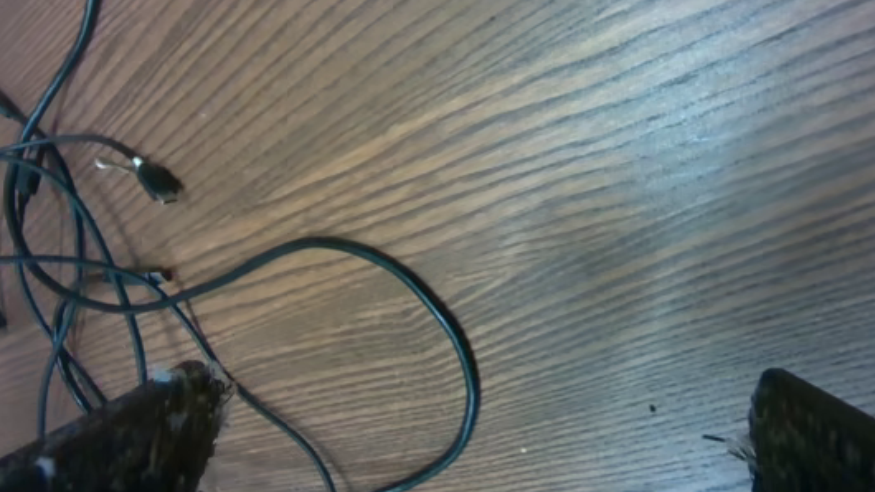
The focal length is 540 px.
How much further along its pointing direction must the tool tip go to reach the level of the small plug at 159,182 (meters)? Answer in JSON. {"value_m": 0.188}
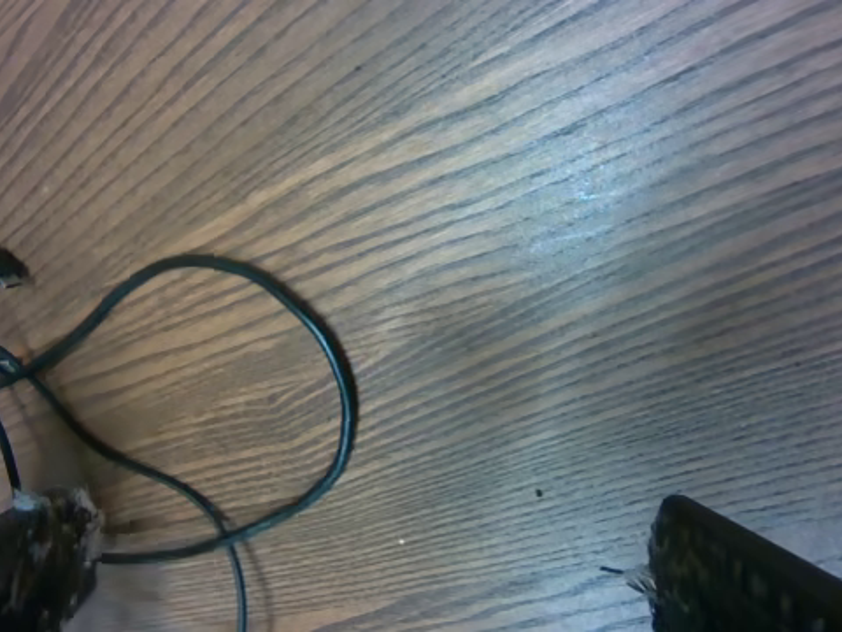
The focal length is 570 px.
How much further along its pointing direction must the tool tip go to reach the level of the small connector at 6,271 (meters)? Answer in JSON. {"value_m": 0.185}
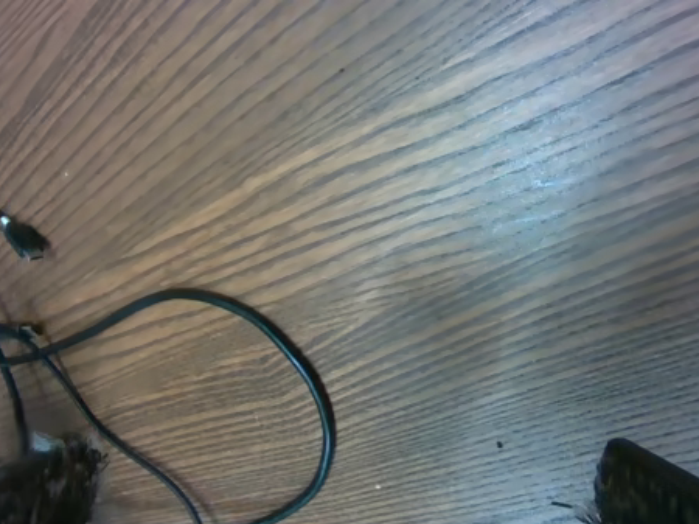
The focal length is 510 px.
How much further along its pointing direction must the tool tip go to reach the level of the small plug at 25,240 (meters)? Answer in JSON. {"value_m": 0.187}
